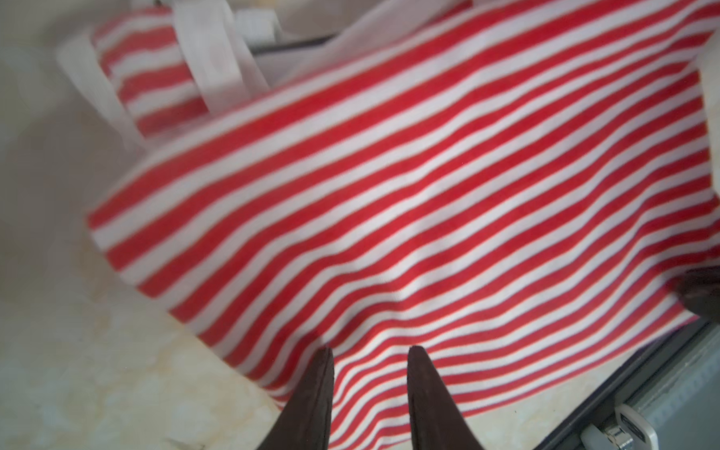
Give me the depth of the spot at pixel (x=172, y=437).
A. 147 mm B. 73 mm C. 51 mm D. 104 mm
A. 147 mm
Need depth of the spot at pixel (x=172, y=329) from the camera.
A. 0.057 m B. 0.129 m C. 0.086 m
B. 0.129 m
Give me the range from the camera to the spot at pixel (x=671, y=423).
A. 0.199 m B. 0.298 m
B. 0.298 m
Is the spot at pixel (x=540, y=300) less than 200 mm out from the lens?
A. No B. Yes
B. Yes
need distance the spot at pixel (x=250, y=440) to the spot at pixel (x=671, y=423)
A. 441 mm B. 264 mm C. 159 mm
A. 441 mm
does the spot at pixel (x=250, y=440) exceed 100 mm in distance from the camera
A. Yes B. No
A. Yes
